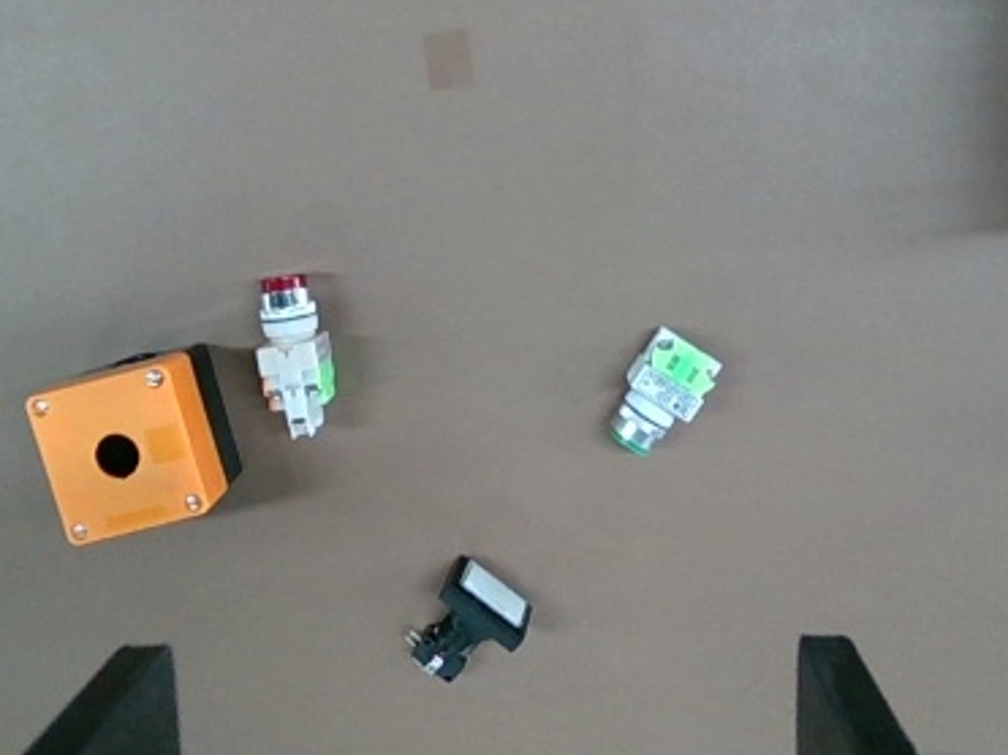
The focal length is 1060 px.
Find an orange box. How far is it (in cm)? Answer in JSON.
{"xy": [137, 446], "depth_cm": 51.8}
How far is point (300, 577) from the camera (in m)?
0.584
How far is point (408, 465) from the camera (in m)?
0.579
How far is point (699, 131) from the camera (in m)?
0.563
